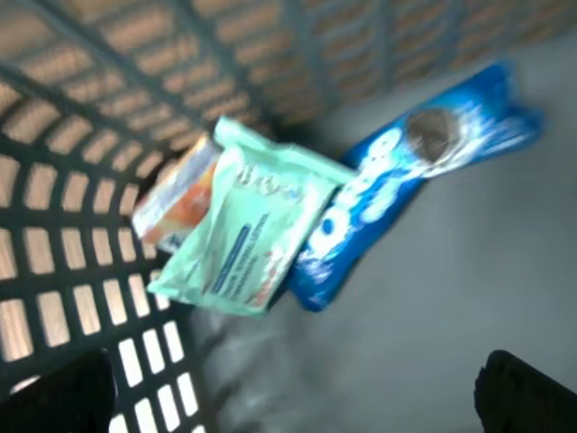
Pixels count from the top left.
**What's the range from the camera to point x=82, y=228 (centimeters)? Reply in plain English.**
Point x=82, y=228 has a depth from the camera of 25.0 centimeters.

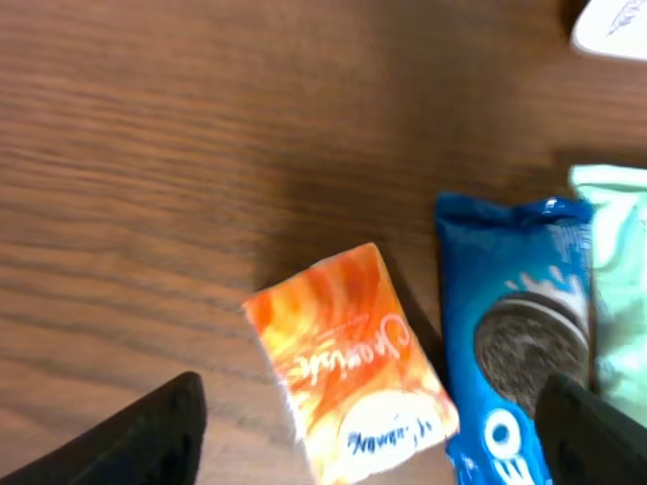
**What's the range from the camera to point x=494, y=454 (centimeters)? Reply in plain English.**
Point x=494, y=454 has a depth from the camera of 14.7 centimeters.

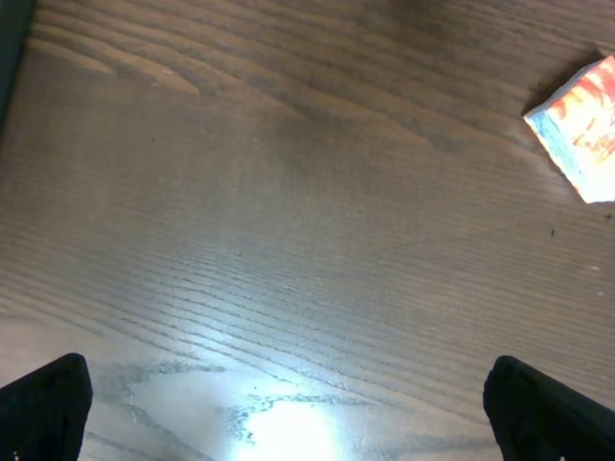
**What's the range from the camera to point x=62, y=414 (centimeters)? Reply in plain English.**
Point x=62, y=414 has a depth from the camera of 8.3 centimeters.

